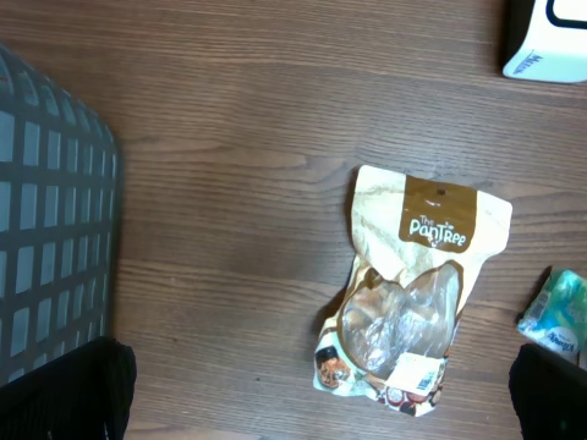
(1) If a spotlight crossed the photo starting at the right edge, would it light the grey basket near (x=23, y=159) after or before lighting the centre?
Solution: after
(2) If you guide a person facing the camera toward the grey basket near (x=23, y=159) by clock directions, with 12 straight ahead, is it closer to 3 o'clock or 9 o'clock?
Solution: 3 o'clock
